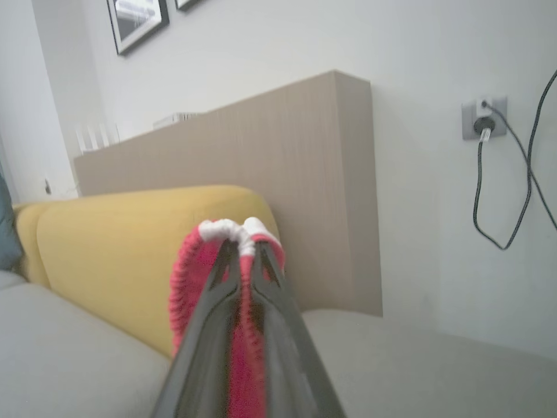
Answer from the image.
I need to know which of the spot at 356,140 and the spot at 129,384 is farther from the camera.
The spot at 356,140.
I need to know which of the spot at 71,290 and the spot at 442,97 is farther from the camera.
The spot at 71,290.
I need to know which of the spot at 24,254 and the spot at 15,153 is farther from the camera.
The spot at 15,153.
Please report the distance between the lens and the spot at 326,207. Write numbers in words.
Seventy centimetres.
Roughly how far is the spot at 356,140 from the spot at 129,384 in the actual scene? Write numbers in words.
Seventy-three centimetres.
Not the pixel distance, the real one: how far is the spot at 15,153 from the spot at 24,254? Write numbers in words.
One hundred thirty-one centimetres.
